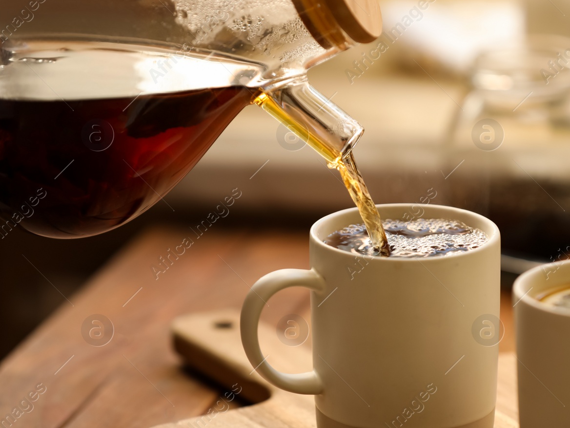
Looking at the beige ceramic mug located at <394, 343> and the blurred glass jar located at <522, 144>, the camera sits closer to the beige ceramic mug.
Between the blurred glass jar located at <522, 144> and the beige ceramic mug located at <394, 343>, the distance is 30 cm.
